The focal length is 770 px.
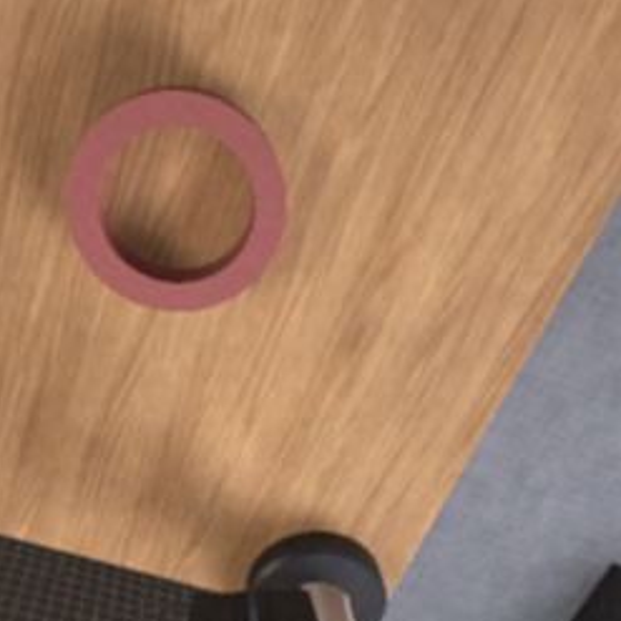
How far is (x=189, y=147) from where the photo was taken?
38.7 centimetres

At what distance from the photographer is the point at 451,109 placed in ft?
1.30

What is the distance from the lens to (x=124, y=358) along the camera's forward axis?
1.382 ft

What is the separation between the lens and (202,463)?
45.1 cm

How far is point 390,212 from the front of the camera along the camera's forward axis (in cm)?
41.1
